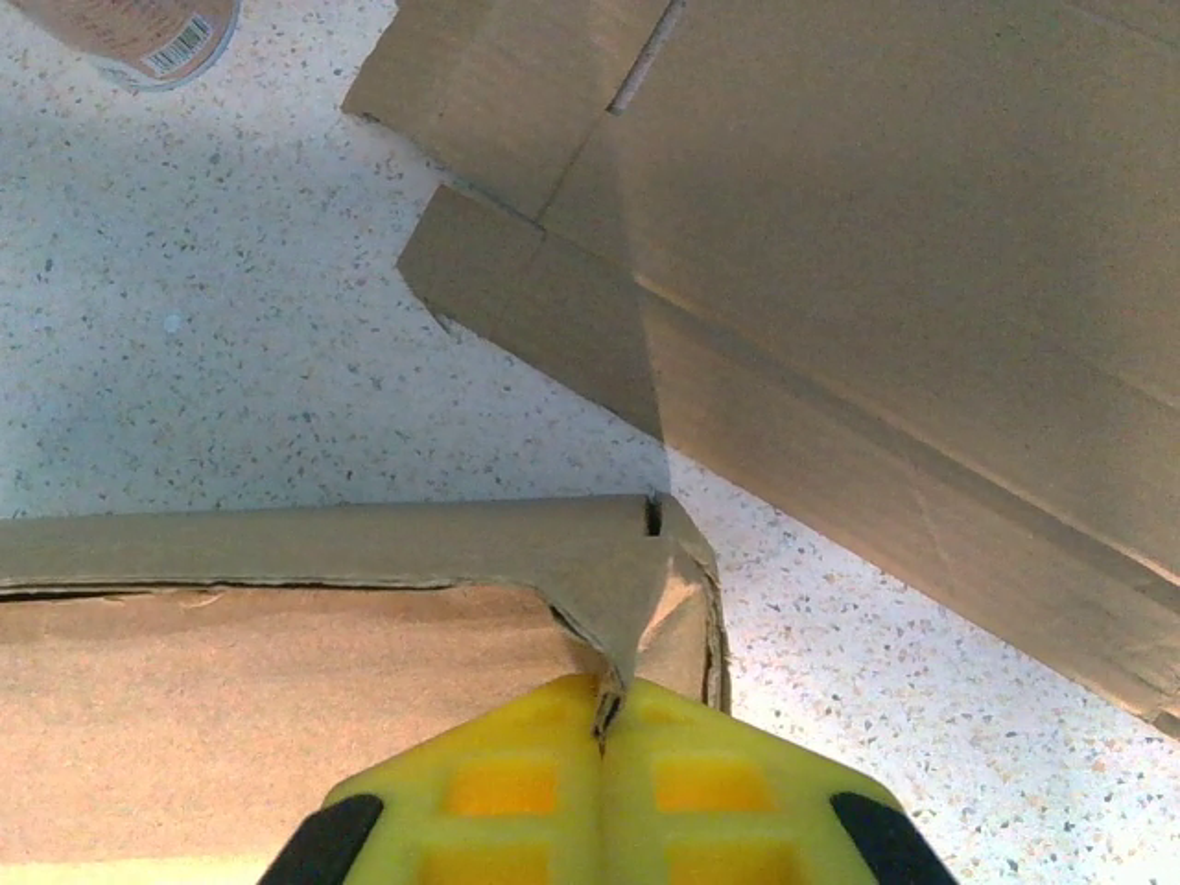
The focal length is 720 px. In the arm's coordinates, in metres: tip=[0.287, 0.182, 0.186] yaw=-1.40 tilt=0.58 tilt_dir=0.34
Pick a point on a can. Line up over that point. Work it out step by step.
Can: pixel (133, 30)
Going straight down, the gripper lands at: (652, 595)
Offset right in the picture ≈ -0.191 m
Offset up in the picture ≈ 0.212 m
Picture right, in the arm's axes = (cos(yaw), sin(yaw)) = (cos(-1.40), sin(-1.40)) = (0.170, -0.985)
Picture up, in the arm's axes = (-sin(yaw), cos(yaw)) = (0.985, 0.170)
Move = offset right × picture right + offset up × picture up = -0.191 × (0.170, -0.985) + 0.212 × (0.985, 0.170) = (0.176, 0.224) m
Target = tip + move = (0.287, 0.182) + (0.176, 0.224) = (0.463, 0.406) m
Distance to move = √(0.176² + 0.224²) = 0.285 m
Already lined up (within 0.02 m)? 0.285 ≥ 0.02, so no
